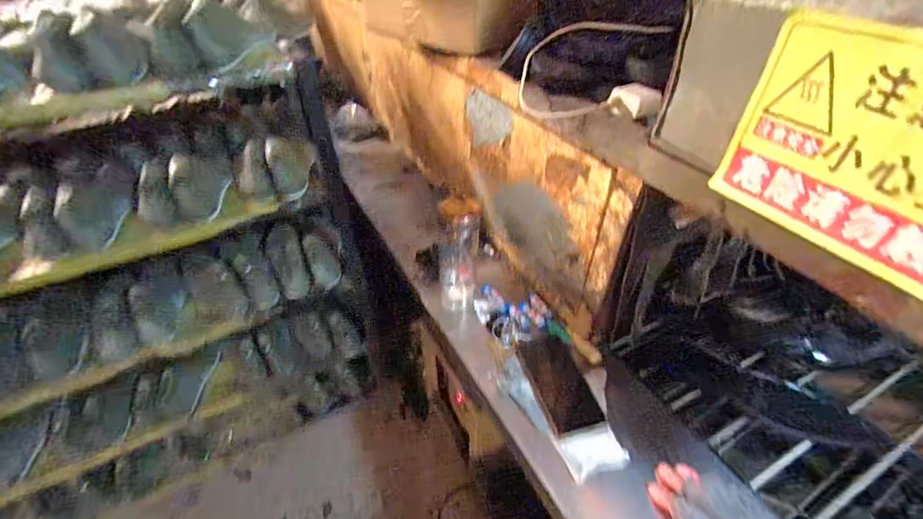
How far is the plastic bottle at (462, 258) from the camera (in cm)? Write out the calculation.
Edge pixels: (462, 216), (454, 311)
Physical span ≈ 16.4 cm
Span in pixels = √((462 − 454)² + (311 − 216)²) = 95 px
Focal length ≈ 410 px
Depth = focal length × physical span ÷ span in pixels = 410 × 16.4 ÷ 95 = 70.8 cm
